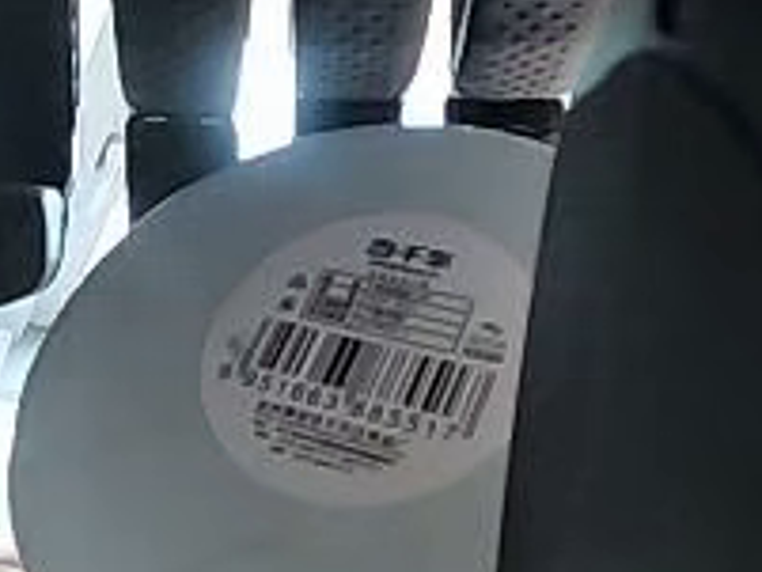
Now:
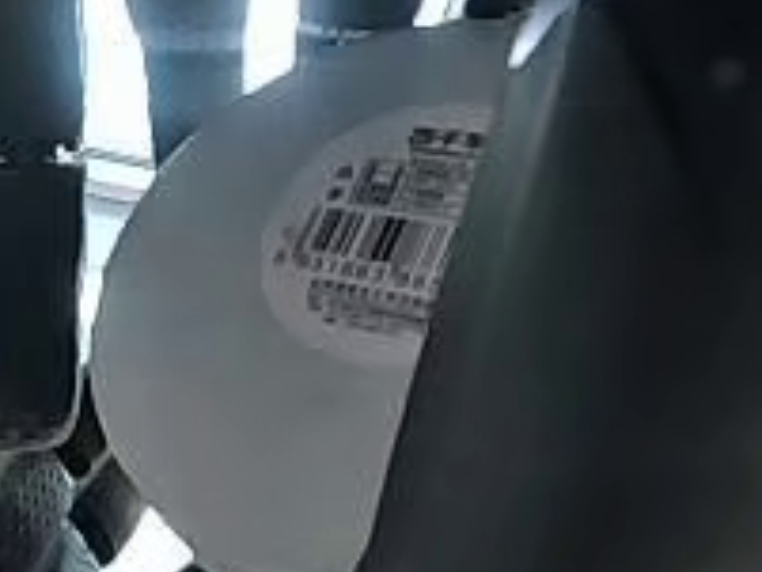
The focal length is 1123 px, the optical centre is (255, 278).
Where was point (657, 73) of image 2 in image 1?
on the gripper
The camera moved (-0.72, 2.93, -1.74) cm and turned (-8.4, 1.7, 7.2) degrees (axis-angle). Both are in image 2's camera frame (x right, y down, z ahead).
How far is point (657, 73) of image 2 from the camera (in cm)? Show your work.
Match in image 1: it moves with the camera, so can't triangulate
Estimated depth ≈ 5.3 cm
